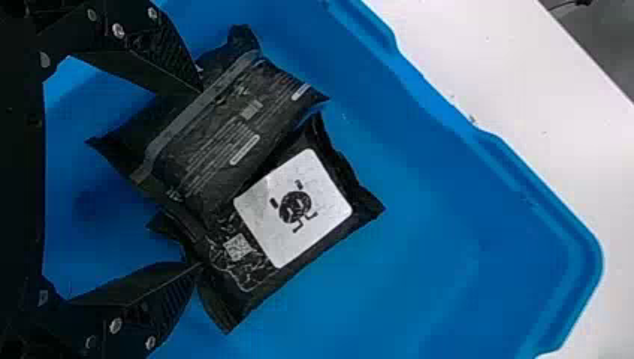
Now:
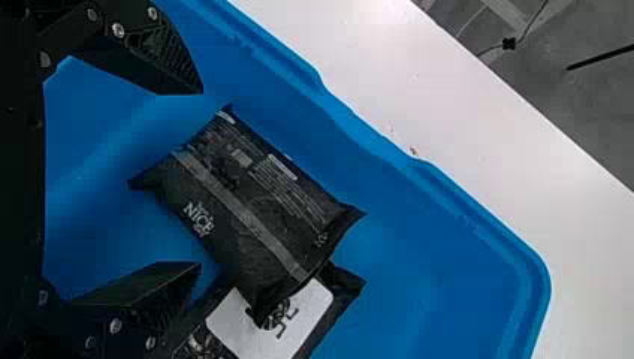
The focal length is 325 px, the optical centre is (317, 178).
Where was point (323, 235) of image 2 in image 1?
moved
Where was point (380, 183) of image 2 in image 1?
[441, 151]
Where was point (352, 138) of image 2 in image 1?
[420, 105]
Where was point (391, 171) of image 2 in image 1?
[455, 141]
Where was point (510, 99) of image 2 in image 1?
[586, 68]
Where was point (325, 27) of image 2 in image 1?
out of view
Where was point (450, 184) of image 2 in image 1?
[516, 159]
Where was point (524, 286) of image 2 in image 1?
[574, 265]
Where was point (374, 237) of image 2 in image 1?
[424, 202]
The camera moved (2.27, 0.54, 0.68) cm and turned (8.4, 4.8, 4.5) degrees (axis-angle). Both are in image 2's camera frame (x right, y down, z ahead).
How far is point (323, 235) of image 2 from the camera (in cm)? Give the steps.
In image 1: it moved, so can't triangulate
Depth by eye ≈ 20.2 cm
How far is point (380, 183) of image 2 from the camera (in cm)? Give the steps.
In image 1: (441, 151)
Lens distortion: small
Without the rotation = (441, 151) rotated by (-8.4, -4.8, -4.5) degrees = (410, 190)
Disparity in x = 410 − 380 = 30 px
Pixels from centre = 410 − 317 = 93 px
Depth = (focal length × move right − pixels from centre × move ahead) / disparity = (325 × 2.27 − 93 × 0.68) / 30 = (737.75 − 63.24) / 30 = 674.51 / 30 = 22.5 cm
